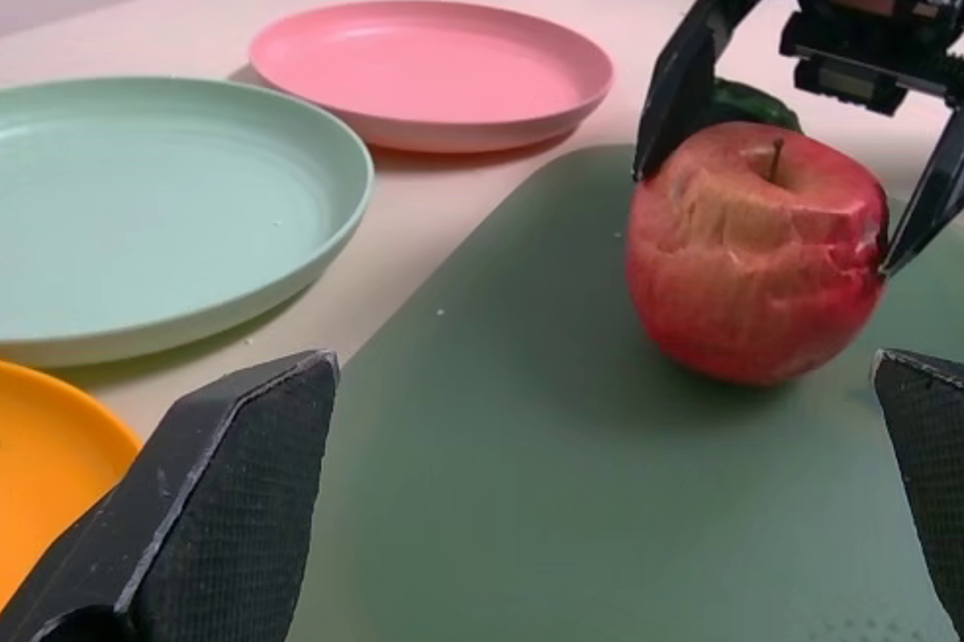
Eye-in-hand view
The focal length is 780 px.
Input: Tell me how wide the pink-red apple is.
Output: 70 millimeters
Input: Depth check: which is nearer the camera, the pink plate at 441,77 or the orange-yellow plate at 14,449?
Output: The orange-yellow plate
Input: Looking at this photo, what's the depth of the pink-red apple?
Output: 202 millimeters
